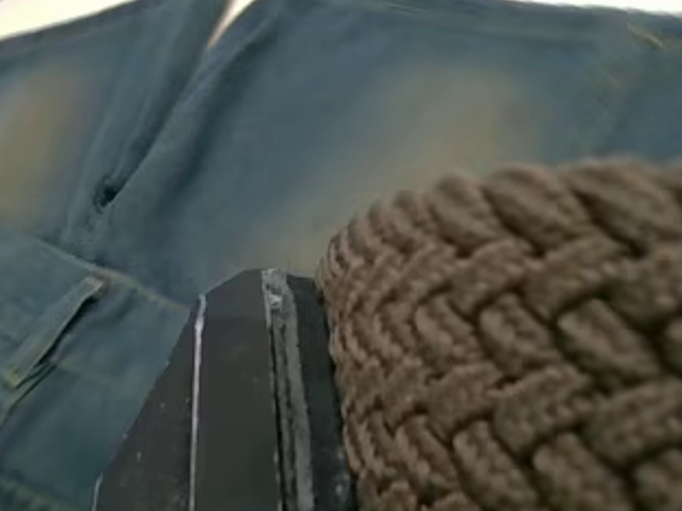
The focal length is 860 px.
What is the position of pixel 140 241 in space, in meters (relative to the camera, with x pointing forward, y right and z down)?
(0.396, -0.094, -0.006)

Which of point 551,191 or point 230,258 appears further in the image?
point 230,258

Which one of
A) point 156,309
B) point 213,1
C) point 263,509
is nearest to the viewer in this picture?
point 263,509

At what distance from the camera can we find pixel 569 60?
368 mm

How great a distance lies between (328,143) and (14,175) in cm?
20.1

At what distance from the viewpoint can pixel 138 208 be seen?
408 millimetres

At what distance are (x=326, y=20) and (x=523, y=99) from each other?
0.431ft

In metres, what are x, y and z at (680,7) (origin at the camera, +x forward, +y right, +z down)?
(0.370, 0.140, -0.103)

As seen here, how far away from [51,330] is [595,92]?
251 mm

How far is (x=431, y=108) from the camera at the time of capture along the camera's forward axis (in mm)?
384

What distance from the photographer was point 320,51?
1.430 ft

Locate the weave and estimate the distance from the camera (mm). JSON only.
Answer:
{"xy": [628, 424], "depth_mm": 60}

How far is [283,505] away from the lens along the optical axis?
61mm

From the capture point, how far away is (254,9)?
1.549ft

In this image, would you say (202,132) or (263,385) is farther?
(202,132)

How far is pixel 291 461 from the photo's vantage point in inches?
2.50

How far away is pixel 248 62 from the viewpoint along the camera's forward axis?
1.476 feet
